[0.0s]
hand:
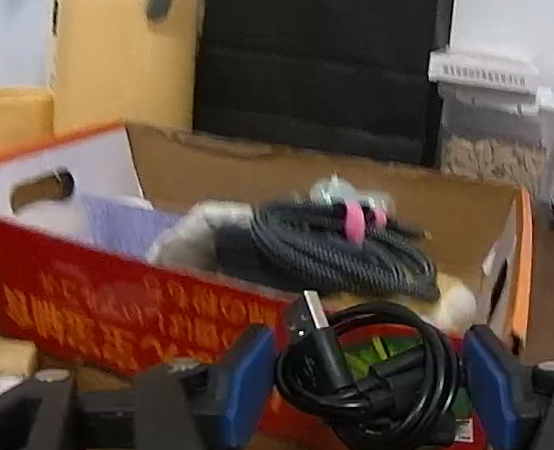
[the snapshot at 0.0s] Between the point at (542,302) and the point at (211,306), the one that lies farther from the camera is the point at (542,302).
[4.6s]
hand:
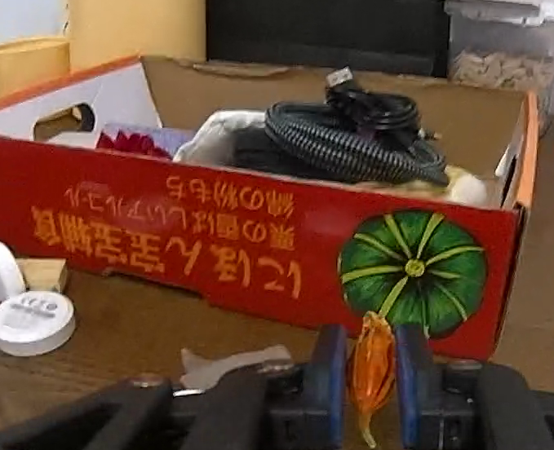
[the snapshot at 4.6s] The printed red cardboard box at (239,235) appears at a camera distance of twenty-six centimetres.
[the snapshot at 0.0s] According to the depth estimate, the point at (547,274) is forty-four centimetres from the camera.
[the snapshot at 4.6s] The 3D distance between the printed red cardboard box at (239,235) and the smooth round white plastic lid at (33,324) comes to ten centimetres.
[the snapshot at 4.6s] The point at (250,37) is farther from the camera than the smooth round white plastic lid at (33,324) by thirty-eight centimetres.
